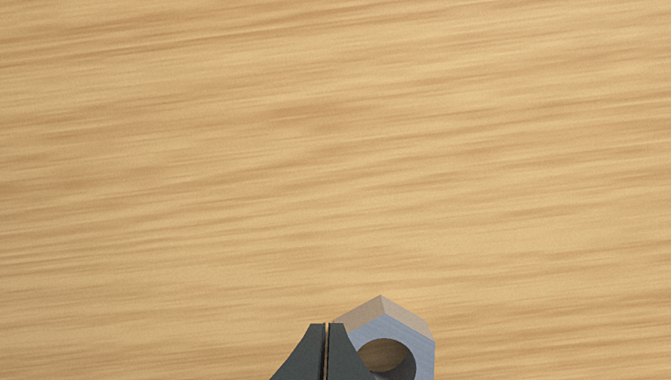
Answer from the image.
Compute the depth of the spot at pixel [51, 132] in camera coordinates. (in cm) 15.8 centimeters
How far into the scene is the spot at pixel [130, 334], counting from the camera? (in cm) 16.7 centimeters
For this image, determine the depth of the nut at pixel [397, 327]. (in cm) 14.8 centimeters
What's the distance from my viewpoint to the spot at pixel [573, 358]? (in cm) 16.8 centimeters
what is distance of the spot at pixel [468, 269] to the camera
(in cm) 16.3 centimeters
